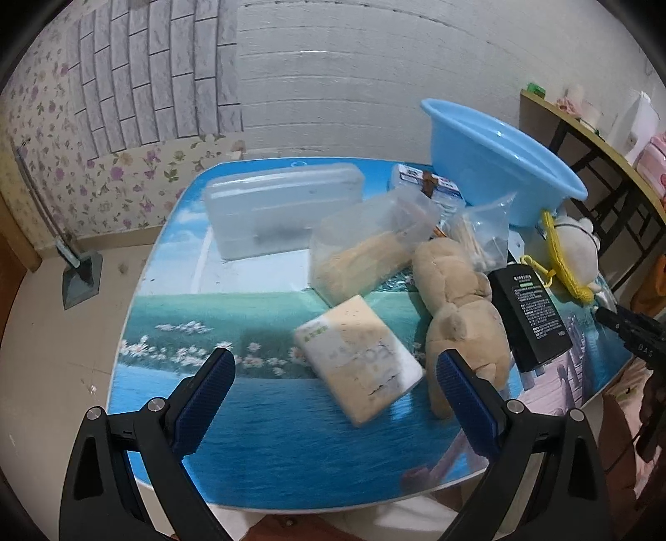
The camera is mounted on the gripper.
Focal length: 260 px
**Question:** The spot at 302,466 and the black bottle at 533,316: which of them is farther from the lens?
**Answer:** the black bottle at 533,316

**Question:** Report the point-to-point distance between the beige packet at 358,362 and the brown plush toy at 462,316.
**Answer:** about 6.3 cm

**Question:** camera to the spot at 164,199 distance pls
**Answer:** about 77.8 cm

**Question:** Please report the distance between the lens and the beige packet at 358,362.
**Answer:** about 12.7 cm

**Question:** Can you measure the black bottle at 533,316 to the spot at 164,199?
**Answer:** about 106.4 cm

